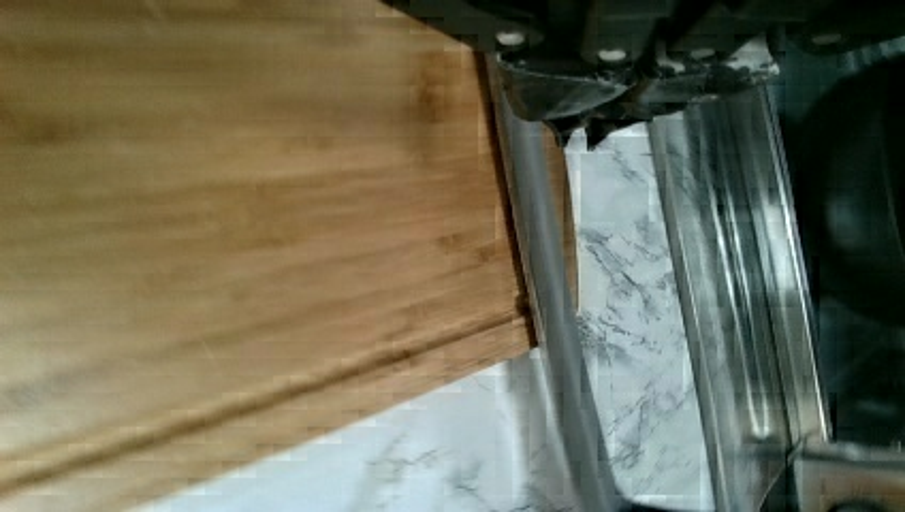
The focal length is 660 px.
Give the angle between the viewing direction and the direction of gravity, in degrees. 41
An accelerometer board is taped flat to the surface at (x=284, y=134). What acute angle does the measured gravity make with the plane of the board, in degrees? 89
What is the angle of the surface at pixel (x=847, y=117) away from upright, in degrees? 16
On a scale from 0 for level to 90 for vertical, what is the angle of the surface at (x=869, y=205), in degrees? 76
